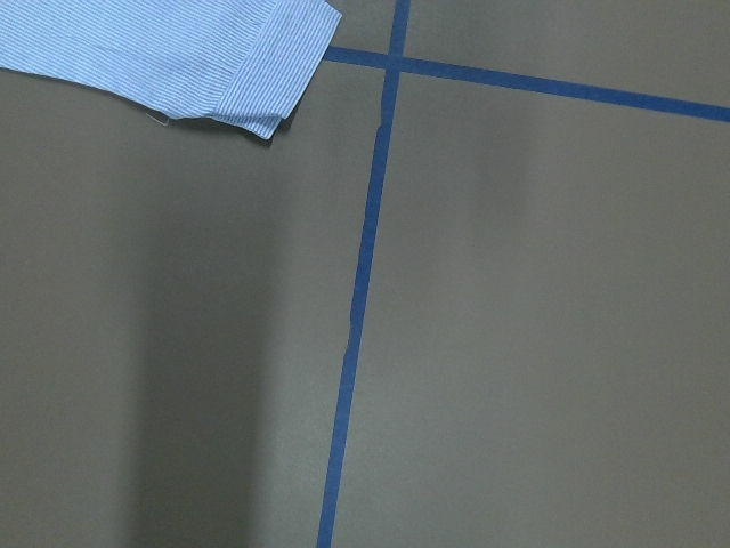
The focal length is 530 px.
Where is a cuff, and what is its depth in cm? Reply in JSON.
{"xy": [267, 86], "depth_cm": 35.6}
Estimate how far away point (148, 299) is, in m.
0.365
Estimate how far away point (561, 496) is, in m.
0.377
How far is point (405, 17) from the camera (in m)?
0.362
